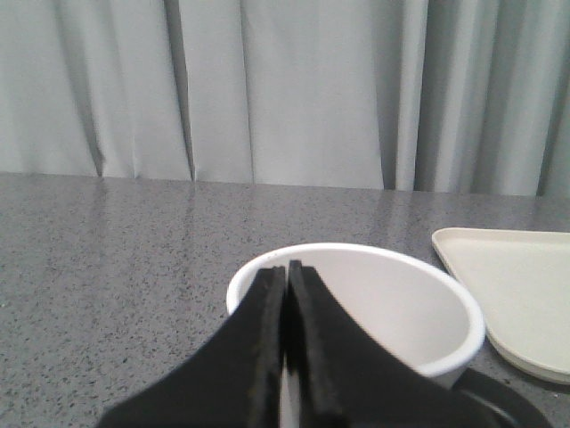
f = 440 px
<question>I need to know: is the spot at pixel (1, 301) nearer the camera than the spot at pixel (141, 153) is? Return a boolean.</question>
<answer>True</answer>
<question>Please tell me the depth of the spot at pixel (99, 46) as seen from the camera.</question>
<answer>604 millimeters.</answer>
<question>Checking: how far is the spot at pixel (47, 299) from my camera right now?</question>
<answer>326 millimeters.</answer>
<question>Can you tell me whether the spot at pixel (335, 369) or the spot at pixel (524, 147) is closer to the camera?</question>
<answer>The spot at pixel (335, 369).</answer>
<question>i need the depth for the spot at pixel (195, 118)</question>
<answer>610 millimeters.</answer>
<question>What's the as-the-crow-flies distance from the spot at pixel (335, 369) to the spot at pixel (99, 46)?</question>
<answer>640 millimeters.</answer>
